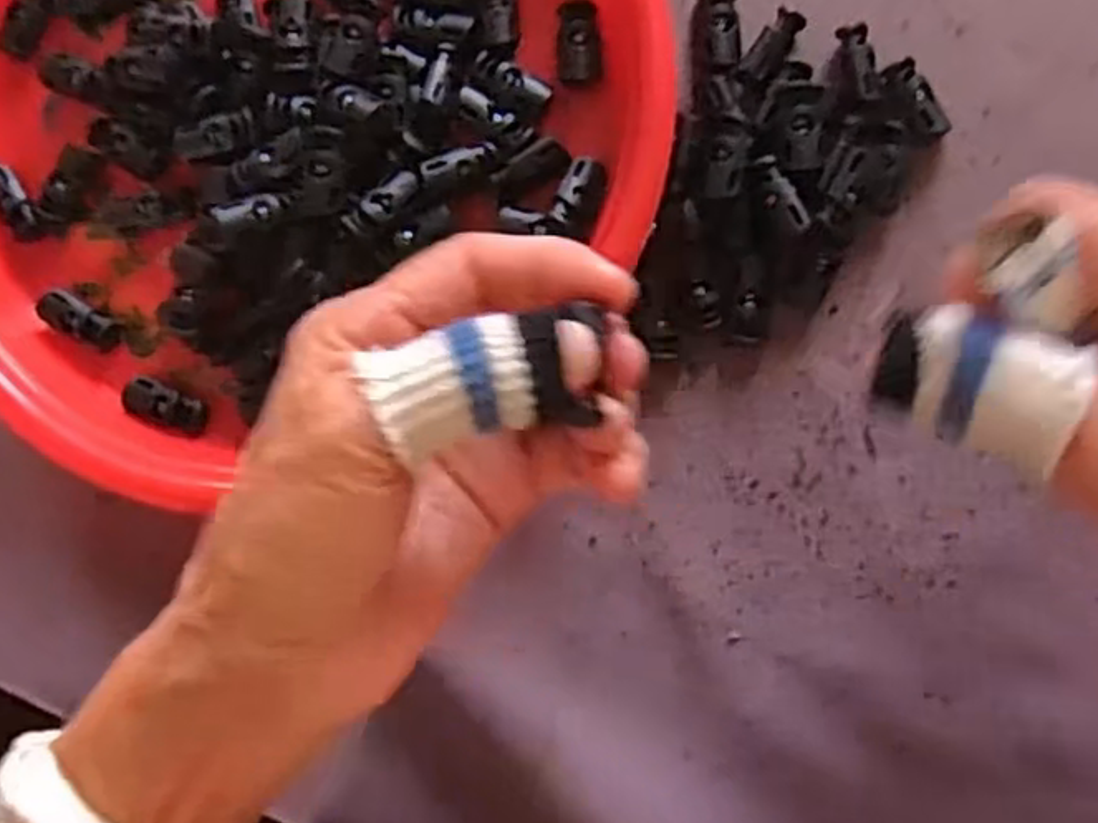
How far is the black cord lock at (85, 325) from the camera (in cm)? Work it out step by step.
Edge pixels: (38, 298), (124, 341)
Actual size: about 3.3 cm
Size in pixels = sqrt((124 - 38)^2 + (341 - 298)^2) = 96 px
Focal length: about 1070 px
Distance = focal length * actual size / size in pixels = 1070 * 3.3 / 96 = 36.8 cm
